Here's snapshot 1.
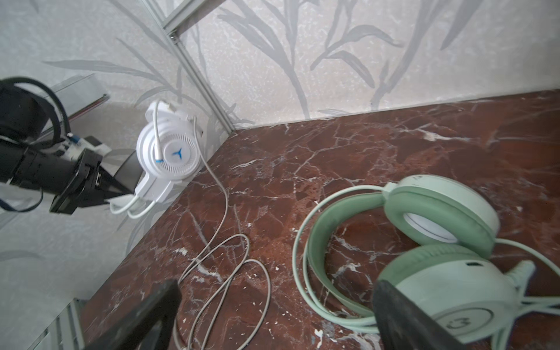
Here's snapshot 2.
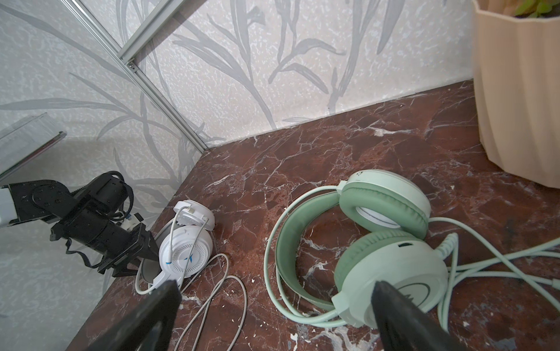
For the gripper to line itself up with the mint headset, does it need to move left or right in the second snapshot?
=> Right
